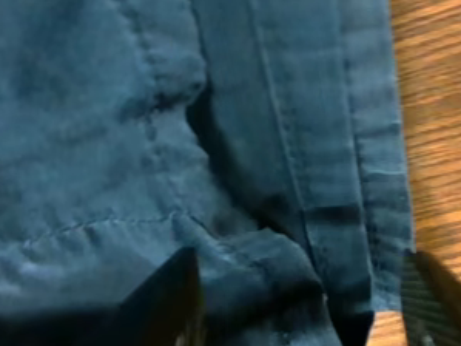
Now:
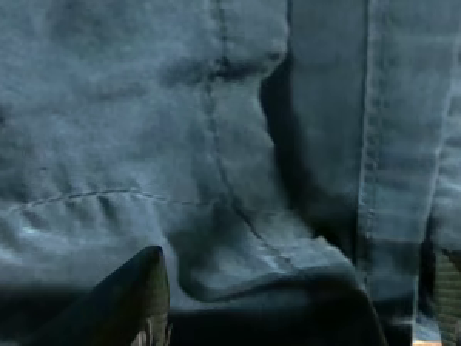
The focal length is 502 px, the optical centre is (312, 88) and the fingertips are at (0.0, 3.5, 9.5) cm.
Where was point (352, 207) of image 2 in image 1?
[293, 203]
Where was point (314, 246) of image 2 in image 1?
[263, 236]
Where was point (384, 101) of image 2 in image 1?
[291, 109]
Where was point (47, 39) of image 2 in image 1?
[14, 100]
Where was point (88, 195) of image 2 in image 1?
[75, 227]
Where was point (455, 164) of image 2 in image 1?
[372, 153]
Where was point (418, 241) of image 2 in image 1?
[361, 224]
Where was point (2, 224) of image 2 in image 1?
[5, 263]
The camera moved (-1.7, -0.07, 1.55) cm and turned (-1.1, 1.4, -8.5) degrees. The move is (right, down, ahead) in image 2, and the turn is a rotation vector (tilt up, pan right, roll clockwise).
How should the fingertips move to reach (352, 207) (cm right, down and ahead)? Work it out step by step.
Same point in image 1: (293, 203)
Lens distortion: small
Without the rotation = (293, 203) rotated by (1.1, -1.4, 8.5) degrees = (265, 188)
Disparity in x = 265 − 352 = -87 px
Pixels from centre = 265 − 312 = -47 px
Depth = (focal length × move right − pixels from centre × move ahead) ÷ disparity = (502 × (-1.7) − (-47) × 1.55) ÷ (-87) = (-853.4 − (-72.85)) ÷ (-87) = -780.55 ÷ (-87) = 9.0 cm
Right of the camera = (x − centre x) × depth ÷ focal length = (352 − 312) × 9.0 ÷ 502 = 0.7 cm
Down from the camera = (y − centre y) × depth ÷ focal length = (207 − 88) × 9.0 ÷ 502 = 2.1 cm
Offset = (right, down, depth) − fingertips = (0.7, 2.1, 9.0) − (0.0, 3.5, 9.5) = (0.7, -1.4, -0.5) cm
Between the fingers? maybe
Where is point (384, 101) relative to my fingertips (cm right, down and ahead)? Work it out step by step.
Same point in image 1: (291, 109)
Lens distortion: small
Without the rotation = (291, 109) rotated by (1.1, -1.4, 8.5) degrees = (277, 95)
Disparity in x = 277 − 384 = -107 px
Pixels from centre = 277 − 312 = -35 px
Depth = (focal length × move right − pixels from centre × move ahead) ÷ disparity = (502 × (-1.7) − (-35) × 1.55) ÷ (-107) = (-853.4 − (-54.25)) ÷ (-107) = -799.15 ÷ (-107) = 7.5 cm
Right of the camera = (x − centre x) × depth ÷ focal length = (384 − 312) × 7.5 ÷ 502 = 1.1 cm
Down from the camera = (y − centre y) × depth ÷ focal length = (101 − 88) × 7.5 ÷ 502 = 0.2 cm
Offset = (right, down, depth) − fingertips = (1.1, 0.2, 7.5) − (0.0, 3.5, 9.5) = (1.1, -3.3, -2.0) cm
Between the fingers? no
